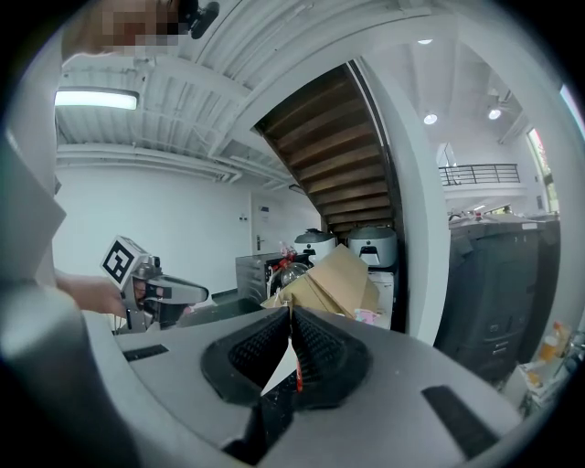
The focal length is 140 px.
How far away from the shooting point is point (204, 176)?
7.151 ft

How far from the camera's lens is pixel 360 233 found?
4.665ft

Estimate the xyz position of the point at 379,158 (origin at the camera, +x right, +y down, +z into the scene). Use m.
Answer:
(1.084, -0.963, 1.408)

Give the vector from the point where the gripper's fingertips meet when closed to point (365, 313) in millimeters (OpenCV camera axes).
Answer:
(240, 198, 270)

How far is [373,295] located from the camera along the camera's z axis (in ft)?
2.41

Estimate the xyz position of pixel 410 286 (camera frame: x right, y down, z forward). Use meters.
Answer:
(1.108, 0.476, 1.008)

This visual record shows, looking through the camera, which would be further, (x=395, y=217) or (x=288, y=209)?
(x=288, y=209)

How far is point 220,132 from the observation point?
55.32 inches

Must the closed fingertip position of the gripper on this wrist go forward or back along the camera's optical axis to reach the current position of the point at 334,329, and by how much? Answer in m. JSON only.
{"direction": "back", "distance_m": 0.041}

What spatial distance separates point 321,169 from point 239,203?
1845 millimetres

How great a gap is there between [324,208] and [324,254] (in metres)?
1.25

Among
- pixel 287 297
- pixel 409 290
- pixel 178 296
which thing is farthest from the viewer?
pixel 409 290

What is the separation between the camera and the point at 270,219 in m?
3.34

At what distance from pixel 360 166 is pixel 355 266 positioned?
5.035 feet

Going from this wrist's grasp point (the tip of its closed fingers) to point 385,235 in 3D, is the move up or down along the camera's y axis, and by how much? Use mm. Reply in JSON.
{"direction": "up", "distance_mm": 58}

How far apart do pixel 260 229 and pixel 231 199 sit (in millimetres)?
922

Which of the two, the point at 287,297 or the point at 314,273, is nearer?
the point at 314,273

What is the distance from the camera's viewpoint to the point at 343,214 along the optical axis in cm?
256.2

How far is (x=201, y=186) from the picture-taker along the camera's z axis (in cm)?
222.7

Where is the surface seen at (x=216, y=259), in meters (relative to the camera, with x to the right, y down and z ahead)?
(-1.434, 0.437, 2.365)

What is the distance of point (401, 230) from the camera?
1.96 m

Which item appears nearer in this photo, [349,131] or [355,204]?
[349,131]

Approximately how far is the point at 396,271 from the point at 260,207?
287.0cm

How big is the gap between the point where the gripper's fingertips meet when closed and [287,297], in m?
0.60

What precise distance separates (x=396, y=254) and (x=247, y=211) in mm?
2774

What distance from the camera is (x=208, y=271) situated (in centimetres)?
223.8

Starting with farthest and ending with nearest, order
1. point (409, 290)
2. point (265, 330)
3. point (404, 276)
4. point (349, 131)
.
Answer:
point (404, 276) → point (349, 131) → point (409, 290) → point (265, 330)
